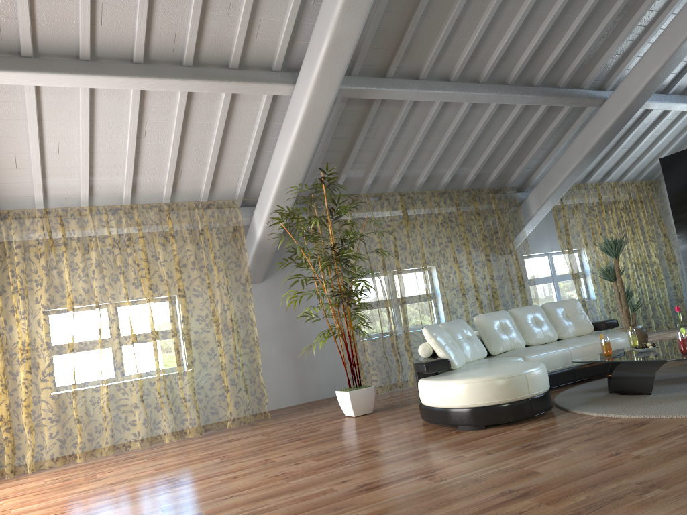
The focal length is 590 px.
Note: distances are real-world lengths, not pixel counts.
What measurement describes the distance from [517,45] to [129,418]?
1039 centimetres

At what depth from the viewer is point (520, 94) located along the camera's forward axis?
7059 mm

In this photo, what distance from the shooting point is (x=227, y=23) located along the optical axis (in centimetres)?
522

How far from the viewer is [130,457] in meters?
5.64

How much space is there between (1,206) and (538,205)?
6980mm

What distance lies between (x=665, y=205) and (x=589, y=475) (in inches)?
659

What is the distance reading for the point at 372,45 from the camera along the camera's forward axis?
5983 mm

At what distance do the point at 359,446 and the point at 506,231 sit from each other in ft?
33.4

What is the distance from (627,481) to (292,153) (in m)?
4.32

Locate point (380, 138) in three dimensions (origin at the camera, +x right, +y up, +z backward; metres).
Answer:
(0.44, 1.44, -7.20)

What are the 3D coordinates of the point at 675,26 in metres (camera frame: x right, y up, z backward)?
(3.80, 2.64, -6.79)

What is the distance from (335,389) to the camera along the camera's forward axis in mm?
8054

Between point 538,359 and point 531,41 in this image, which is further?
point 531,41

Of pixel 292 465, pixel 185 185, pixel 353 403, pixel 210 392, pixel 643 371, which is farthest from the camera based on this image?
pixel 210 392

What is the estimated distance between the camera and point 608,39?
7173 mm

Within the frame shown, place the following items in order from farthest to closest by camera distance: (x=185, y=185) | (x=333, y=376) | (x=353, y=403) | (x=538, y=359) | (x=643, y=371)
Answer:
(x=333, y=376)
(x=185, y=185)
(x=353, y=403)
(x=538, y=359)
(x=643, y=371)

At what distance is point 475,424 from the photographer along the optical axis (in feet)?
14.1

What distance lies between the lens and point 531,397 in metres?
4.34

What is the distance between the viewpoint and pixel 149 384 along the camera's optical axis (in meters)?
12.5

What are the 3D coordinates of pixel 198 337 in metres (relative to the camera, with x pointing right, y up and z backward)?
(-3.06, -1.70, -12.59)

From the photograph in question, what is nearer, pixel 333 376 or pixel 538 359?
pixel 538 359

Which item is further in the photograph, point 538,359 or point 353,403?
point 353,403

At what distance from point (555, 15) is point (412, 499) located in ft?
18.2
